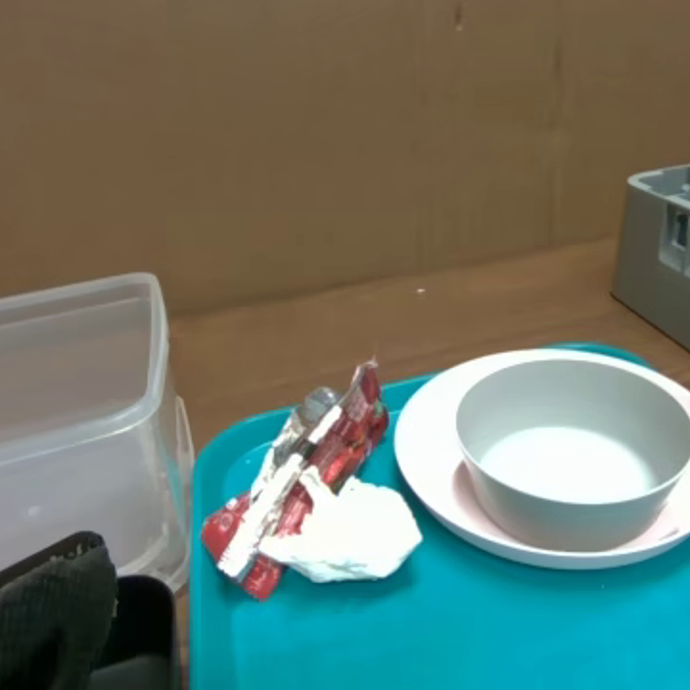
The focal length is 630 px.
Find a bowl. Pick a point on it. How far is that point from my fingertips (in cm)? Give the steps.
Where the fingertips would meet: pixel (407, 567), depth ≈ 9.5 cm
Bowl: pixel (575, 428), depth ≈ 37.6 cm
Forward = object depth - fingertip depth = 37.6 - 9.5 = 28.1 cm
Right of the fingertips ≈ 9.9 cm
Down from the fingertips ≈ 1.5 cm
Distance = √(forward² + right² + down²) = √(28.1² + 9.9² + 1.5²) = 29.8 cm
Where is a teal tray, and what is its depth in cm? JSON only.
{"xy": [474, 621], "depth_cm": 27.9}
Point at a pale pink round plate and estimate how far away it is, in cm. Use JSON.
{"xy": [426, 441], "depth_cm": 37.0}
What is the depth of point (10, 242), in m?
0.537
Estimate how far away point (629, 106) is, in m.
0.623
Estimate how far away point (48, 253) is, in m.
0.549
